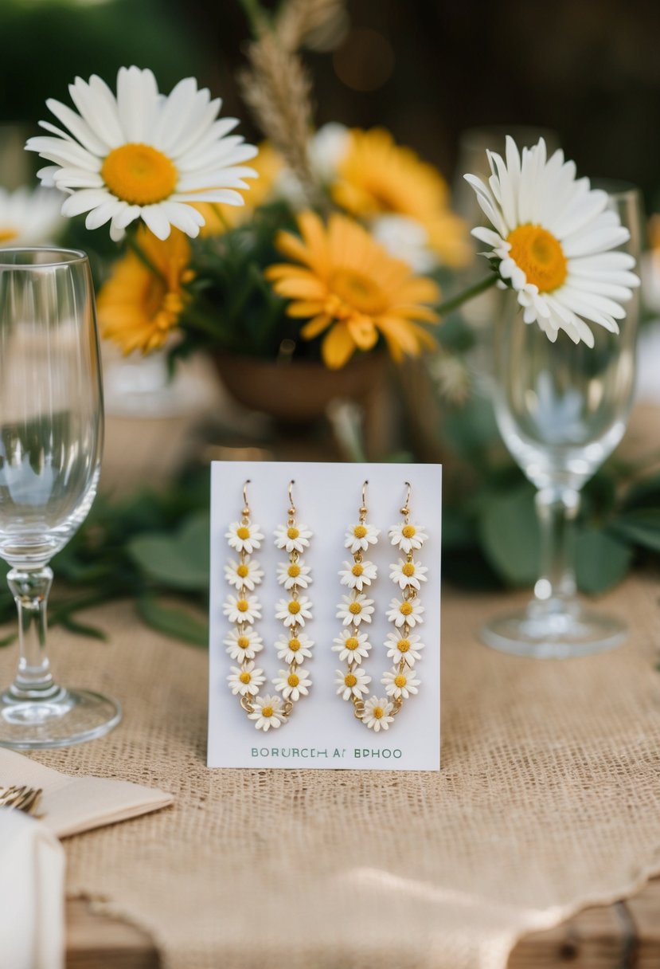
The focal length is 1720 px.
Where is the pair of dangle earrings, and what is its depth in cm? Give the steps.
Location: (396, 613)
Edge pixels: (375, 731), (405, 481)
Size in pixels = sqrt((405 - 375)**2 + (731 - 481)**2) = 252 px
Physical size ~ 9.2 cm
Depth = focal length * physical size / size in pixels = 1720 * 9.2 / 252 = 62.8 cm
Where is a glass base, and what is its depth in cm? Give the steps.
Location: (553, 632)
Edge pixels: (480, 633), (627, 632)
Size in pixels = sqrt((627 - 480)**2 + (633 - 632)**2) = 147 px
Physical size ~ 6.5 cm
Depth = focal length * physical size / size in pixels = 1720 * 6.5 / 147 = 76.1 cm
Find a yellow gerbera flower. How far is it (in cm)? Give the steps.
Location: (351, 291)
Edge pixels: (276, 238), (432, 345)
Size in pixels = sqrt((432 - 276)**2 + (345 - 238)**2) = 189 px
Physical size ~ 8.2 cm
Depth = focal length * physical size / size in pixels = 1720 * 8.2 / 189 = 74.6 cm
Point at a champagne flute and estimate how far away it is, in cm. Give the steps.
Location: (562, 453)
Edge pixels: (543, 654), (609, 197)
Size in pixels = sqrt((609 - 543)**2 + (654 - 197)**2) = 462 px
Physical size ~ 19.8 cm
Depth = focal length * physical size / size in pixels = 1720 * 19.8 / 462 = 73.7 cm
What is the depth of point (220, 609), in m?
0.638
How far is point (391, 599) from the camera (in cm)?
63.3
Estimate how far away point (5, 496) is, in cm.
61.2
